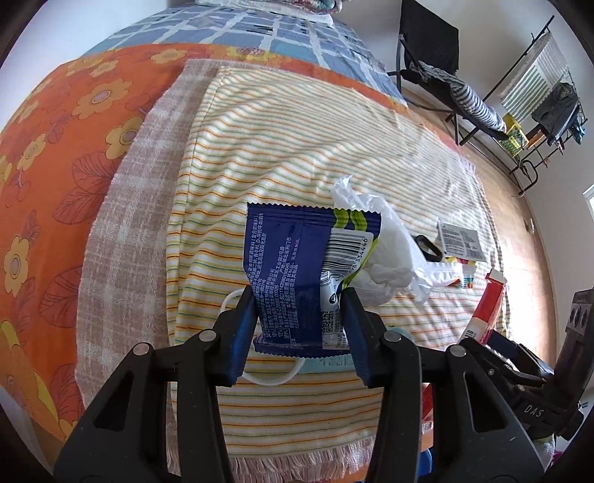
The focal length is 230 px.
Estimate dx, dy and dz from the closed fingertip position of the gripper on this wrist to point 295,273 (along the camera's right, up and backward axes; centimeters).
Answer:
(-0.1, 1.8, 3.2)

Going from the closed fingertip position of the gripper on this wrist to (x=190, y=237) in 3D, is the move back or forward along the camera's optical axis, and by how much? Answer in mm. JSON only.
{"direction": "forward", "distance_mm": 29}

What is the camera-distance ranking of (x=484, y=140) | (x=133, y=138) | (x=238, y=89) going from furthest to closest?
(x=484, y=140) → (x=238, y=89) → (x=133, y=138)

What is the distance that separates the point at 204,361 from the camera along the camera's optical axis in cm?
6.1

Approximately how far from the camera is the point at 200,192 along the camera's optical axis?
0.177 metres

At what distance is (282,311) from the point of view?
0.103 m

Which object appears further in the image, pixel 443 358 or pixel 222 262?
pixel 222 262

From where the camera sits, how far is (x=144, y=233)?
15.2 centimetres

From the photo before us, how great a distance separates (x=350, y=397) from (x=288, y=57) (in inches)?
21.56

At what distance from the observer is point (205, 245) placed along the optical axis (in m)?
0.160

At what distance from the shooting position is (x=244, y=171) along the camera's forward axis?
0.652 ft

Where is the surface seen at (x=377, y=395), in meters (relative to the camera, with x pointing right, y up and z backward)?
(0.069, -0.140, -0.154)

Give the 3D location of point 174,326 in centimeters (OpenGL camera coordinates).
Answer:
(-8.4, -6.2, -13.0)

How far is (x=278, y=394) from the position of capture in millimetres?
135

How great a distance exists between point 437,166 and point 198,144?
381 mm

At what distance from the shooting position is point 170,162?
183mm

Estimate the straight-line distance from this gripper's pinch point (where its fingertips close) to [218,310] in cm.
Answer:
6.0

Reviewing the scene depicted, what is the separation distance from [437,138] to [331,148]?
319mm

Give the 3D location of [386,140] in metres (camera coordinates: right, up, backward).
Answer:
(0.132, 0.140, -0.306)

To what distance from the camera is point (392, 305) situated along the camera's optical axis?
0.196m

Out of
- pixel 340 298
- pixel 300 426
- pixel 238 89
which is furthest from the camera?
pixel 238 89

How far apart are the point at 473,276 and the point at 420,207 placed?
0.125 meters

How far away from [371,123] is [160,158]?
0.296 m

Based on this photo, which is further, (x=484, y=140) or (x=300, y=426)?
(x=484, y=140)

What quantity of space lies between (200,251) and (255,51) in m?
0.419

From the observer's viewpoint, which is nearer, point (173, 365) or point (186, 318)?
point (173, 365)

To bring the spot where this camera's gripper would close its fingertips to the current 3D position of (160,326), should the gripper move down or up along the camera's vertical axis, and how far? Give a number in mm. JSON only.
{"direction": "down", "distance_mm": 28}
